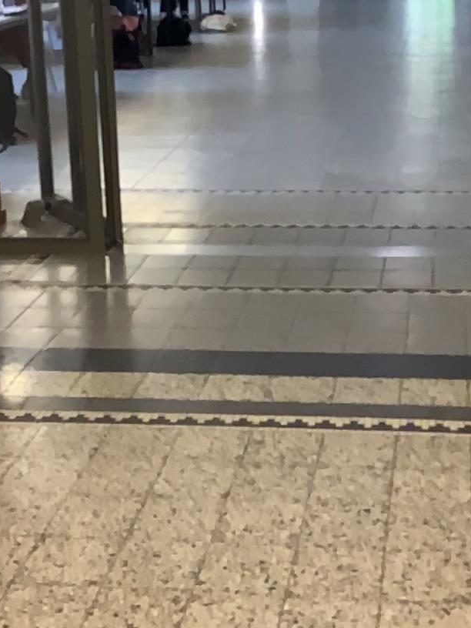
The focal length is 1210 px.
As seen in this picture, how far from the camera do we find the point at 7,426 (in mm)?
3555

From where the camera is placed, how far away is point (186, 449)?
336cm

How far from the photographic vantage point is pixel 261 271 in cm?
476

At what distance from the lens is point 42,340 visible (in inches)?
165

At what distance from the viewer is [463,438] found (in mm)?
3344

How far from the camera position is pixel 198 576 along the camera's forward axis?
2756 millimetres
